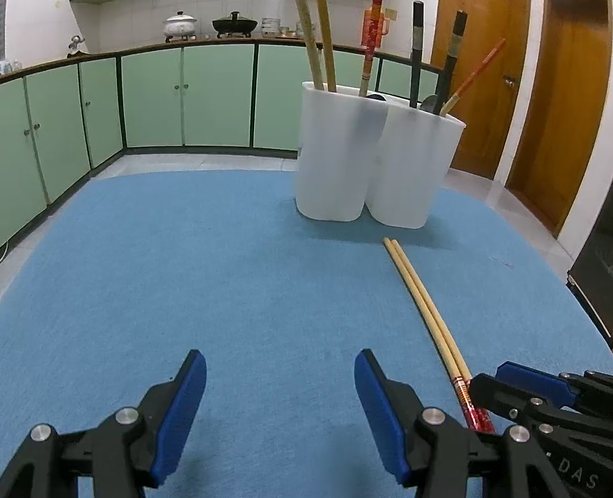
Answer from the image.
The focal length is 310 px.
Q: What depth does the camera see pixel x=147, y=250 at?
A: about 23 centimetres
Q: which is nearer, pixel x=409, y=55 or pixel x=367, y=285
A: pixel x=367, y=285
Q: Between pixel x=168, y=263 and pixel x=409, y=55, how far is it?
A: about 249 centimetres
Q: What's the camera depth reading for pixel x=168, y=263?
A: about 22 centimetres
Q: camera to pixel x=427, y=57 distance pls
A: about 196 centimetres
